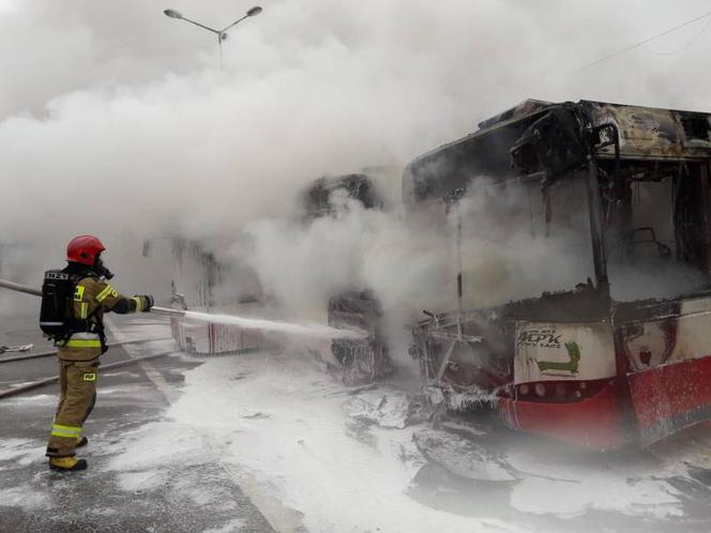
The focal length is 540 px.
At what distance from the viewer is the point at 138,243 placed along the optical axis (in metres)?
12.7

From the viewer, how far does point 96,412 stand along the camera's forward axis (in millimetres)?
5188

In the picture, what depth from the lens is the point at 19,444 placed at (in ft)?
14.1

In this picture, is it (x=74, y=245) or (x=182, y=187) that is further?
(x=182, y=187)

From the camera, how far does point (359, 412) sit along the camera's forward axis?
15.7ft

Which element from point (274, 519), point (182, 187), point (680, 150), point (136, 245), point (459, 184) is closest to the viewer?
point (274, 519)

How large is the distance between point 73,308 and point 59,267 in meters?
14.1

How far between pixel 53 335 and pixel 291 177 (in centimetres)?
422

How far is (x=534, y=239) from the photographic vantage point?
3787 millimetres

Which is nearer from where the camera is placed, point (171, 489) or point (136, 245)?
point (171, 489)

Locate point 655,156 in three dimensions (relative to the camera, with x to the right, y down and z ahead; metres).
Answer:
(1.91, -0.70, 3.43)

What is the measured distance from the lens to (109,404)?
551 cm

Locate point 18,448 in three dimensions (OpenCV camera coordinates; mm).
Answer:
(-2631, 1426, 4207)

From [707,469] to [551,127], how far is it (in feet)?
7.71

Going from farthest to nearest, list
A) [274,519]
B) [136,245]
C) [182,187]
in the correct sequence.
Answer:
1. [136,245]
2. [182,187]
3. [274,519]

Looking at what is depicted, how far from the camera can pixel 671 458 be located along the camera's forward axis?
3537 mm

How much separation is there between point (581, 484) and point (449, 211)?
6.89 ft

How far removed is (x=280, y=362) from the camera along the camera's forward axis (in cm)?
737

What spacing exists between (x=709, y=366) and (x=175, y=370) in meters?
6.03

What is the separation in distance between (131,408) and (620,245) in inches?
182

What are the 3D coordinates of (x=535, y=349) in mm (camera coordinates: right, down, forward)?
(1101, 506, 3285)

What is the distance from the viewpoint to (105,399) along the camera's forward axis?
5695 millimetres

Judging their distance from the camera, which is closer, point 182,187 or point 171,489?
point 171,489
